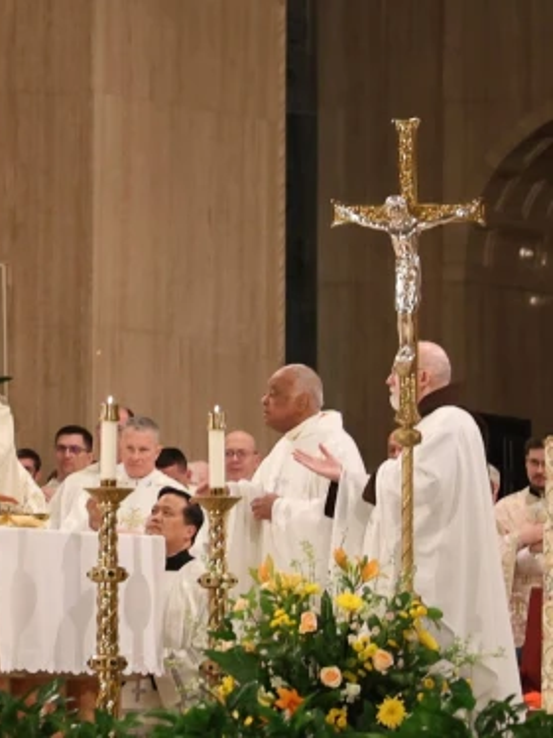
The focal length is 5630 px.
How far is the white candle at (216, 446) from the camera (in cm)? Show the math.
Opposite edges: (216, 404), (217, 489)
Actual span ≈ 26.6 cm
Span in the image = √((217 − 216)² + (489 − 404)²) = 85 px
Distance = focal length × actual span / span in the image = 5630 × 26.6 / 85 = 1761.9 cm
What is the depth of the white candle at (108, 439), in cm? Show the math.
Opposite edges: (109, 395), (108, 481)
Actual span ≈ 26.2 cm
Span in the image = √((109 − 108)² + (481 − 395)²) = 86 px
Distance = focal length × actual span / span in the image = 5630 × 26.2 / 86 = 1715.2 cm
